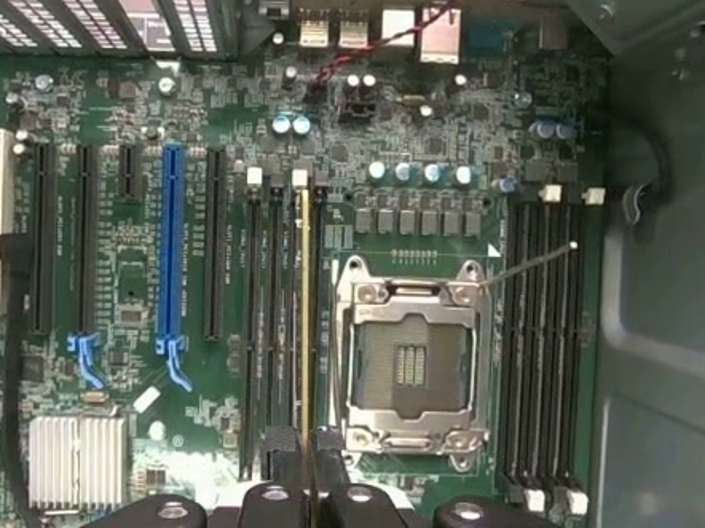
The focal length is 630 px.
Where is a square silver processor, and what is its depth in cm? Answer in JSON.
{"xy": [410, 358], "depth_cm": 30.2}
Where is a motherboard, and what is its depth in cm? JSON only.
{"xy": [276, 240], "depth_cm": 30.0}
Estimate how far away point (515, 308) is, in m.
0.300
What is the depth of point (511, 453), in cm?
30.3
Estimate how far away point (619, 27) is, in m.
0.236
